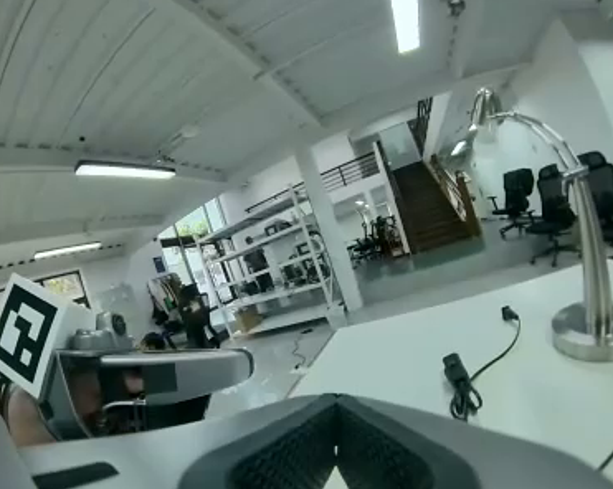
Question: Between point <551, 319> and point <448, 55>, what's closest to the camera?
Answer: point <551, 319>

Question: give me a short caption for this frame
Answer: Gripper view of a bright open workspace

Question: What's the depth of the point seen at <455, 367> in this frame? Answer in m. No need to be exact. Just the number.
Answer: 0.3

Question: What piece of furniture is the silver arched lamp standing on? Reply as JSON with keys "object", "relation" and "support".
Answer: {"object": "silver arched lamp", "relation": "on", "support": "white table"}

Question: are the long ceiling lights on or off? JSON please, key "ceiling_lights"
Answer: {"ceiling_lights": "on"}

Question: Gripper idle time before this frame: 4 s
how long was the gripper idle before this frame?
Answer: 4 s

